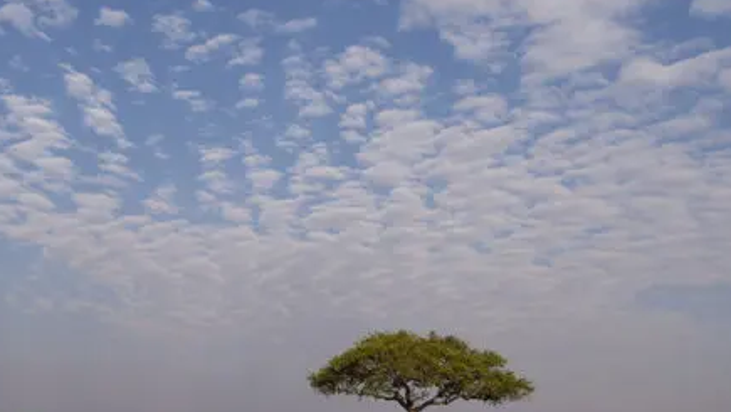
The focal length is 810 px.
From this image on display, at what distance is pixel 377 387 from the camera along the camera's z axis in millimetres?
38096

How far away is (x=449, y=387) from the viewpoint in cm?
3799

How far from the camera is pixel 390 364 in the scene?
3687 centimetres

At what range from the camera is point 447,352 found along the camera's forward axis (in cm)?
3791
